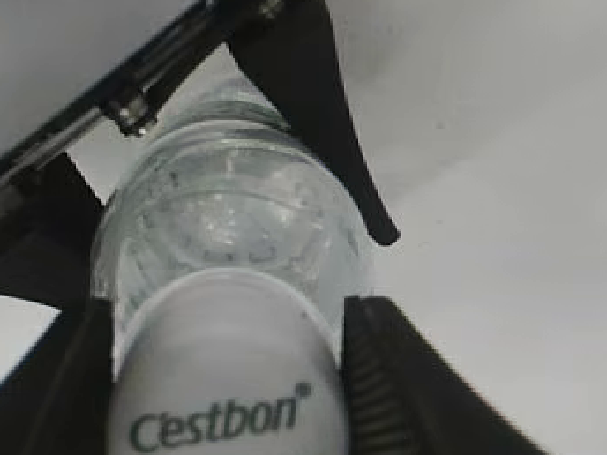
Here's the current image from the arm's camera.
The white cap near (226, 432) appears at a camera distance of 10.2 centimetres.
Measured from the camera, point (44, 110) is 11.1 centimetres away.
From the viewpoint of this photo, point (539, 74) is 27.7 centimetres away.
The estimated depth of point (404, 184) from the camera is 28.4 centimetres.
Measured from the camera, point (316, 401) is 10.3 centimetres away.
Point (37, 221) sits 19.0 centimetres from the camera.
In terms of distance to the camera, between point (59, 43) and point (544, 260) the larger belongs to point (544, 260).
